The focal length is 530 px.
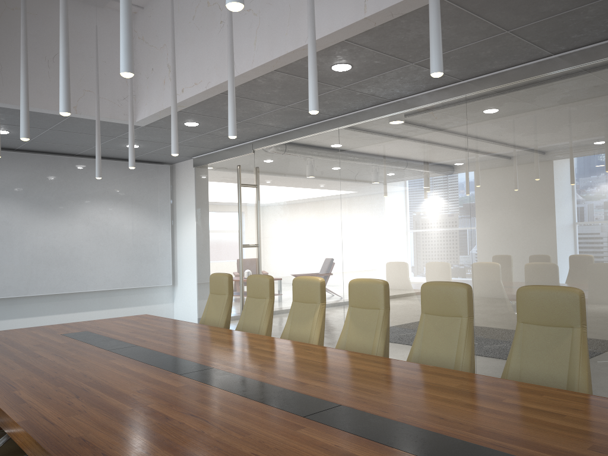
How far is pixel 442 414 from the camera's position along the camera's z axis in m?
2.51

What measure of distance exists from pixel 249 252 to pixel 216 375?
565 centimetres

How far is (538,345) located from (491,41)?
109 inches

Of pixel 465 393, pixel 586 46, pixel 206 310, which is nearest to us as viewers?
pixel 465 393

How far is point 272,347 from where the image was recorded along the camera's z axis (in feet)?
14.1

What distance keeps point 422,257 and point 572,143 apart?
6.84 feet

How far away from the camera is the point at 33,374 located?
3.56m

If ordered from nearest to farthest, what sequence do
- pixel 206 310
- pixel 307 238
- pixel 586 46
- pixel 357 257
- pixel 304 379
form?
pixel 304 379
pixel 586 46
pixel 206 310
pixel 357 257
pixel 307 238

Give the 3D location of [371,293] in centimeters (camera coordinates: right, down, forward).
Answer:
(59, 57, 459)

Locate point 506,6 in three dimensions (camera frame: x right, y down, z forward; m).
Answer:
(1.56, -1.70, 4.04)

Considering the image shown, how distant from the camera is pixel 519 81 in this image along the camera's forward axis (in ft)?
17.8

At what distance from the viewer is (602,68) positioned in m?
4.85

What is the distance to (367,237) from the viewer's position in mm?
6987

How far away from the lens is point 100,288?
32.3 feet

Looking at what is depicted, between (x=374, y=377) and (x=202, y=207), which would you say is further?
(x=202, y=207)

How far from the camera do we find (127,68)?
273 cm

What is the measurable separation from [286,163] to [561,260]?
4397mm

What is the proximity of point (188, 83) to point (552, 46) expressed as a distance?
12.8ft

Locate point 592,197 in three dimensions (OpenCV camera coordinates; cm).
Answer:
(269, -29, 491)

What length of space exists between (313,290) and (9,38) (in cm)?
476

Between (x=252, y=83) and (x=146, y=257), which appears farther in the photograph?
(x=146, y=257)

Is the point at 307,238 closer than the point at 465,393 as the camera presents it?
No

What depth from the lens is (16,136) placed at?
8.09 meters
